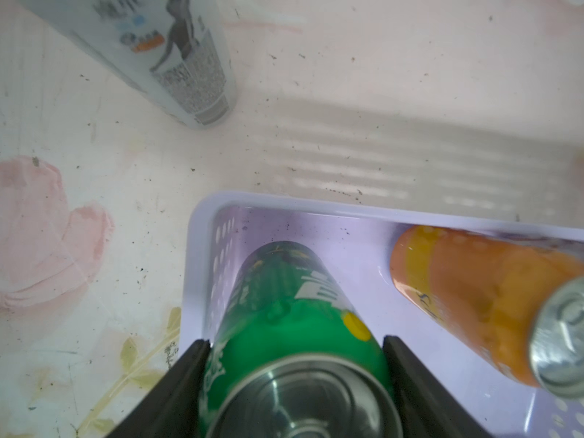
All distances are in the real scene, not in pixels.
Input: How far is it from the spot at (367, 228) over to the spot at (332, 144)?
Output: 73 millimeters
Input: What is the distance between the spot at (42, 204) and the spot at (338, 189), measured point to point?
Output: 223 millimeters
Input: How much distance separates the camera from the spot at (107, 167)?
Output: 185 millimeters
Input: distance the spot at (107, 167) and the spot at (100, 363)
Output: 145 millimeters
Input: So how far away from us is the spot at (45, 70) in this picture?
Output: 174 millimeters
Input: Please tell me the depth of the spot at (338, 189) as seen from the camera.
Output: 207 millimeters
